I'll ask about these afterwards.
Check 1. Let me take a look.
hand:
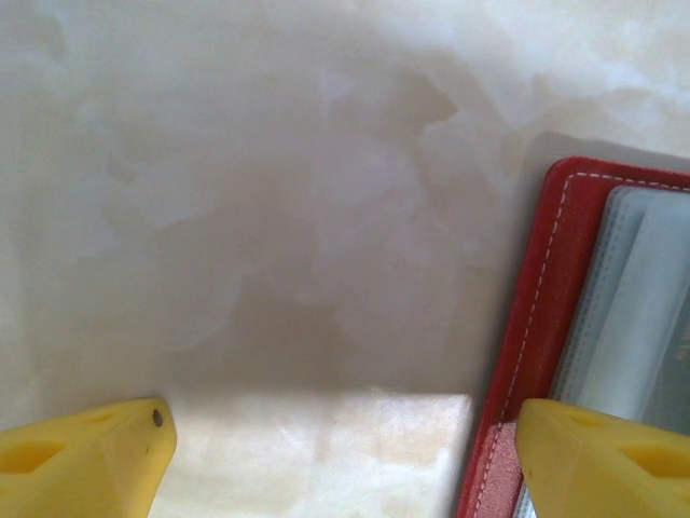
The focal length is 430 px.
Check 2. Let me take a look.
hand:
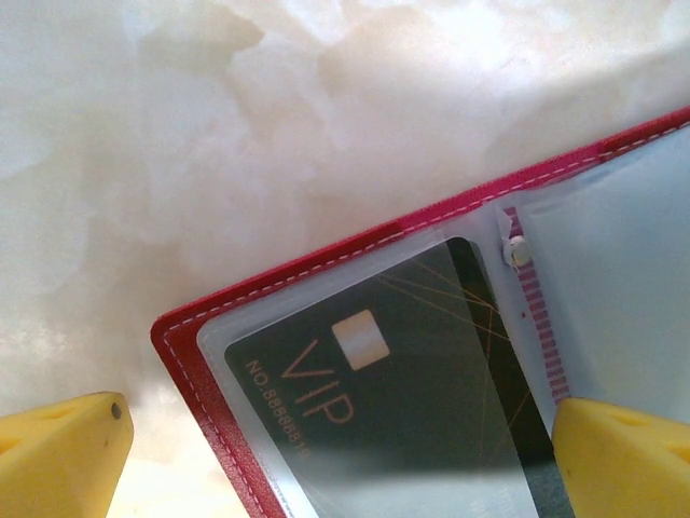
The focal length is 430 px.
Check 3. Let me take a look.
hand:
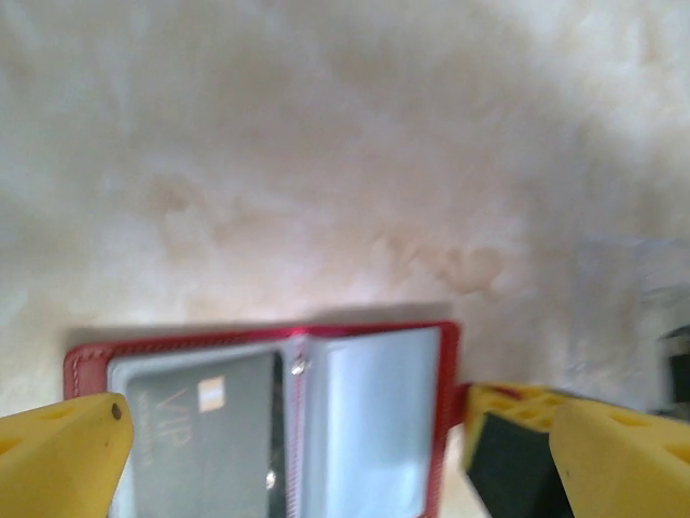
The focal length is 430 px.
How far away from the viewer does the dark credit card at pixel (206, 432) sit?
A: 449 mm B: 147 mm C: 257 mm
B
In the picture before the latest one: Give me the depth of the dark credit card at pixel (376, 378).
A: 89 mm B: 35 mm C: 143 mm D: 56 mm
A
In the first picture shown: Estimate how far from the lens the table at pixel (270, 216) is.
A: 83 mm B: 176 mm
A
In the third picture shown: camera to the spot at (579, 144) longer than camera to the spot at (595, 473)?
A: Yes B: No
A
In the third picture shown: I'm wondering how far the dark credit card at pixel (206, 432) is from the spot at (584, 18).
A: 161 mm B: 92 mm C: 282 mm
C
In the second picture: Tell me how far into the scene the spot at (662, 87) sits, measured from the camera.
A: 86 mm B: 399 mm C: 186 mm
A
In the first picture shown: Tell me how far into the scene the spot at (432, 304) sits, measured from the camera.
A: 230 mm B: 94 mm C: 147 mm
B
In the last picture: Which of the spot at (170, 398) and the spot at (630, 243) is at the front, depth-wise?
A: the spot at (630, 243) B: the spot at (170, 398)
B
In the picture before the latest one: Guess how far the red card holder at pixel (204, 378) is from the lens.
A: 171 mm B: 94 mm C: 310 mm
B
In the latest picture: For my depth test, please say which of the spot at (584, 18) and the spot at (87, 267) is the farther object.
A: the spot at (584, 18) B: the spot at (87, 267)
A
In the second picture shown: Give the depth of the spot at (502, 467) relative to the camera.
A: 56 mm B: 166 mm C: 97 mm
C
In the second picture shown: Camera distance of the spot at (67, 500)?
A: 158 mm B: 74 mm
B
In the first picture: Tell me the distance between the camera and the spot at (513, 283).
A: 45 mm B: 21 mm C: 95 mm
C
